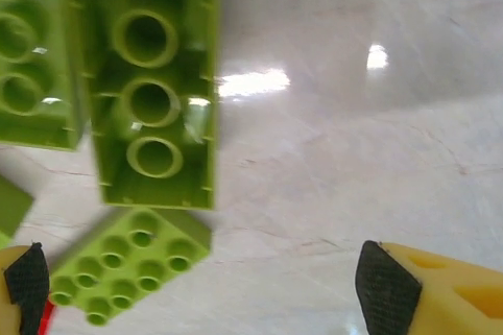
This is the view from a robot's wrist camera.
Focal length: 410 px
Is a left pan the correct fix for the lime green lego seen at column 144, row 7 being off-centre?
yes
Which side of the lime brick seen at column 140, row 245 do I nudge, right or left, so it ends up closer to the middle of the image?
left
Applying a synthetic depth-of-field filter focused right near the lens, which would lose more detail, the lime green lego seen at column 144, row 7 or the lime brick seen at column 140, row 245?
the lime brick
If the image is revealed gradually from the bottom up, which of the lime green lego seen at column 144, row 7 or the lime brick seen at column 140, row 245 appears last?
the lime green lego
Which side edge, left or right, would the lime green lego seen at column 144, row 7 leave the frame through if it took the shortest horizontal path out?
left
